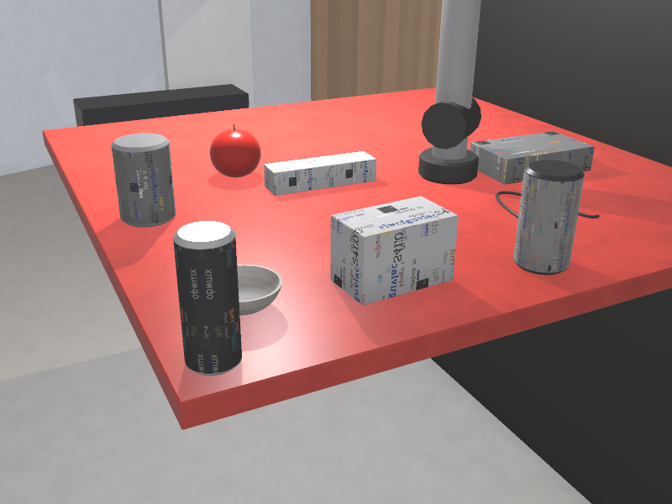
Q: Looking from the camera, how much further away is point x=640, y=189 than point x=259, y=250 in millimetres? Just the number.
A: 214
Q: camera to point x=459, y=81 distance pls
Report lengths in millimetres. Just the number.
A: 1081
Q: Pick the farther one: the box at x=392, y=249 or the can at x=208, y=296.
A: box
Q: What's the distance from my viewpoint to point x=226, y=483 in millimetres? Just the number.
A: 1604
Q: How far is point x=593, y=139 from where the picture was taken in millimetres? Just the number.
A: 1363
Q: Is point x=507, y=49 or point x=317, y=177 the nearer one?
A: point x=317, y=177
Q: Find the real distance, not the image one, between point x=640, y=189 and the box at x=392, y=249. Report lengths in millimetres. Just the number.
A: 545
